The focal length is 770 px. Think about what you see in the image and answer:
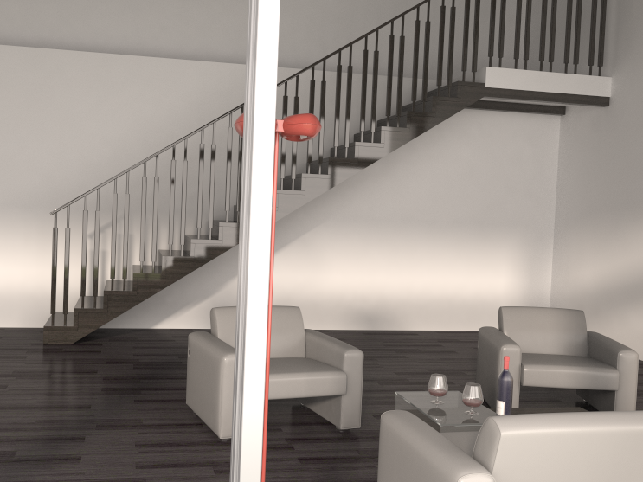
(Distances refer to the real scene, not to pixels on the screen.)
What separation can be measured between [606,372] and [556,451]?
2755 millimetres

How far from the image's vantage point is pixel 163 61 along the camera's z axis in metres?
8.39

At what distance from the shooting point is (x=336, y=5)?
9.85 metres

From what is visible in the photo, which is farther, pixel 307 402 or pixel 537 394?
pixel 537 394

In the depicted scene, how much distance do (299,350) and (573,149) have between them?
540 centimetres

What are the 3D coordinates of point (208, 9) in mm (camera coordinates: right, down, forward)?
(-1407, -2865, 9460)

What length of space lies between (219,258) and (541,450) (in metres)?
6.26

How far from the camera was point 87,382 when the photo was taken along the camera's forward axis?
5.85 m

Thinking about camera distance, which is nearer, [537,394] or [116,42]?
[537,394]

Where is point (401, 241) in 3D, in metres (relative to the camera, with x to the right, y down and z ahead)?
(0.95, 0.00, 9.17)

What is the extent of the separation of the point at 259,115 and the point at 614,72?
25.0 ft

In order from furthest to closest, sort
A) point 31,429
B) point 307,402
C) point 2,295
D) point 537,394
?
point 2,295 → point 537,394 → point 307,402 → point 31,429

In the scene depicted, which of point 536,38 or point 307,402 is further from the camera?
point 536,38

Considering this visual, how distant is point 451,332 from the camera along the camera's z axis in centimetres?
922

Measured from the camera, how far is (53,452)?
4.22 meters

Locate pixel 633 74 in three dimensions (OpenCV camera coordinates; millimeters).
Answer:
(3302, -1758, 8237)

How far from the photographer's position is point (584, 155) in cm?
907

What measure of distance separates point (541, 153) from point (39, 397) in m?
6.68

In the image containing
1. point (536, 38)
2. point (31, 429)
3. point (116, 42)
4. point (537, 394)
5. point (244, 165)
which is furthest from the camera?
point (536, 38)

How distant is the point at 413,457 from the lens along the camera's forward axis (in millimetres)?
2991

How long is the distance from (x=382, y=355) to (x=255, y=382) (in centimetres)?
573

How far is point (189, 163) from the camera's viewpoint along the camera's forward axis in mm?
8517

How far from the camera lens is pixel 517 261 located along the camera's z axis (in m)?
9.56
